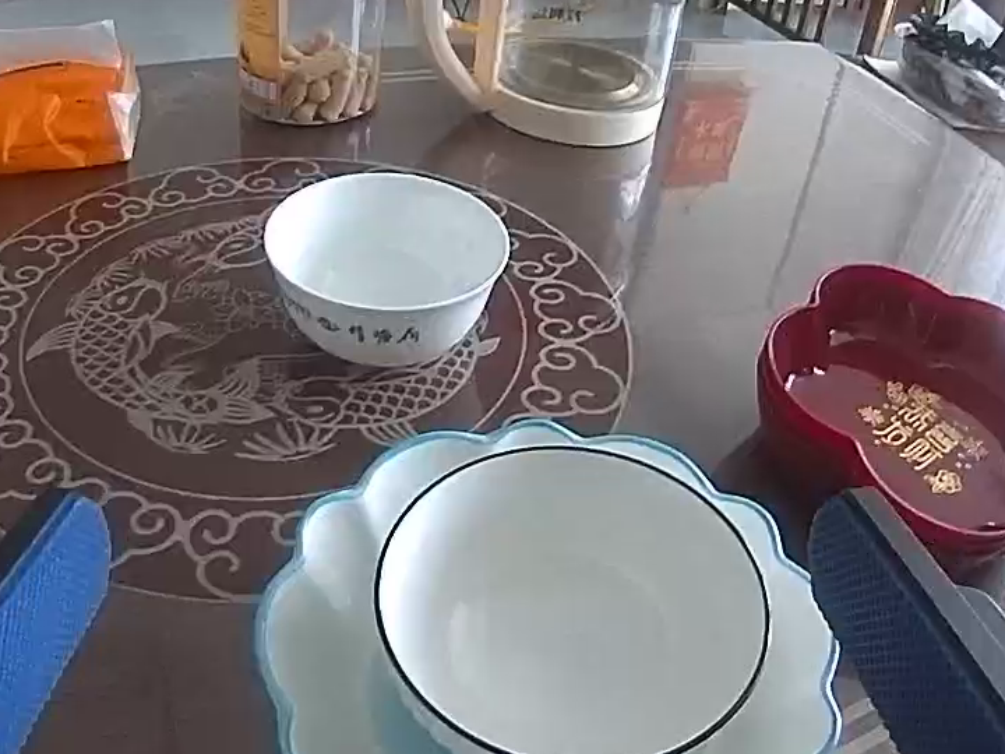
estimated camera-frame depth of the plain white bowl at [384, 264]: 41.8 centimetres.
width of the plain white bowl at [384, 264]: 10.4 centimetres.
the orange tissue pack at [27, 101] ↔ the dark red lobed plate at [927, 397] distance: 54.2 centimetres.
